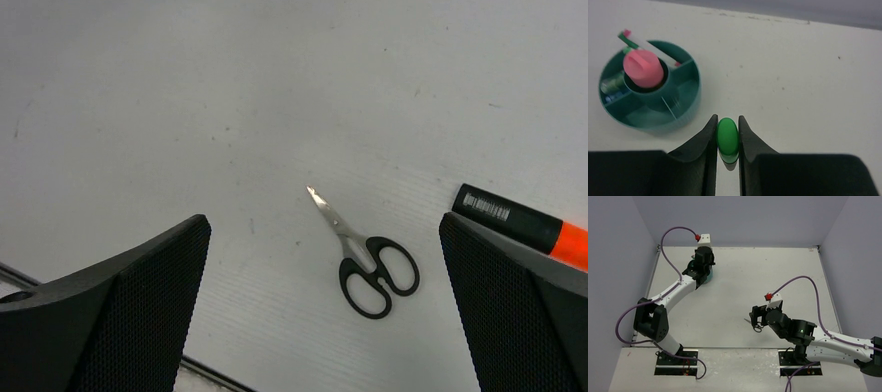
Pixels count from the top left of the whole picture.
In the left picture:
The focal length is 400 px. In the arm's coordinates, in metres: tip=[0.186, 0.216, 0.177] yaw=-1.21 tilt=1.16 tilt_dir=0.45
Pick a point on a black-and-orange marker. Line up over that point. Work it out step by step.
Black-and-orange marker: pixel (530, 228)
Going straight down, the gripper lands at: (370, 248)
Gap right in the picture ≈ 0.116 m
Gap up in the picture ≈ 0.012 m
Picture right, in the arm's axes = (cos(yaw), sin(yaw)) = (cos(-1.21), sin(-1.21)) = (0.353, -0.936)
Picture up, in the arm's axes = (-sin(yaw), cos(yaw)) = (0.936, 0.353)
Move = gap right * picture right + gap up * picture up = 0.116 * (0.353, -0.936) + 0.012 * (0.936, 0.353) = (0.052, -0.104) m
Target = tip + move = (0.186, 0.216) + (0.052, -0.104) = (0.238, 0.112) m
Distance to move = sqrt(0.052^2 + (-0.104)^2) = 0.116 m
Already lined up (within 0.02 m)? 0.116 >= 0.02, so no
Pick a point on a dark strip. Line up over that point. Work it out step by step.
Dark strip: pixel (215, 374)
Going straight down, the gripper lands at: (370, 248)
Gap right in the picture ≈ -0.124 m
Gap up in the picture ≈ -0.094 m
Picture right, in the arm's axes = (cos(yaw), sin(yaw)) = (cos(-1.21), sin(-1.21)) = (0.353, -0.936)
Picture up, in the arm's axes = (-sin(yaw), cos(yaw)) = (0.936, 0.353)
Move = gap right * picture right + gap up * picture up = -0.124 * (0.353, -0.936) + (-0.094) * (0.936, 0.353) = (-0.132, 0.083) m
Target = tip + move = (0.186, 0.216) + (-0.132, 0.083) = (0.054, 0.299) m
Distance to move = sqrt((-0.132)^2 + 0.083^2) = 0.156 m
Already lined up (within 0.02 m)? 0.156 >= 0.02, so no
